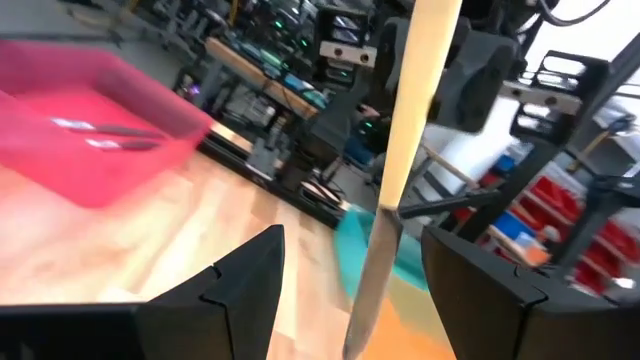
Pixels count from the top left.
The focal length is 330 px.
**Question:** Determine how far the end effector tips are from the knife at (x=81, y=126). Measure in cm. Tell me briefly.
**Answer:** 42.3 cm.

